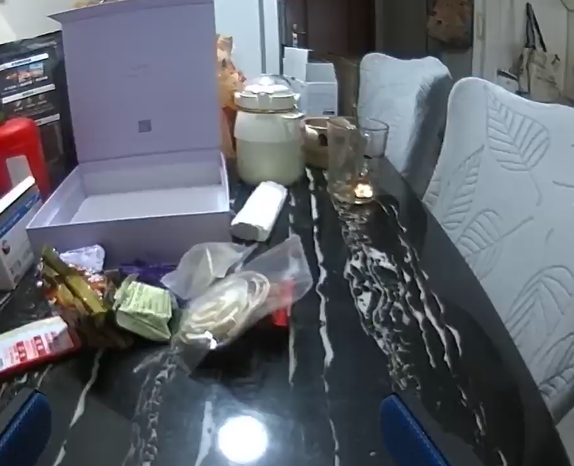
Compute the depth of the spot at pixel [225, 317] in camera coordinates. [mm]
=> 279 mm
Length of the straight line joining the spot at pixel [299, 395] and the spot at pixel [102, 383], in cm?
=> 14.7 cm
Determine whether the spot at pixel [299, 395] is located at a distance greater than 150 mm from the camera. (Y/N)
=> Y
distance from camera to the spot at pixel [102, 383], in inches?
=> 10.1 in
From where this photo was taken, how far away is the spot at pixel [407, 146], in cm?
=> 71.3 cm
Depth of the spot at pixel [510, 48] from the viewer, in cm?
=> 168.8 cm
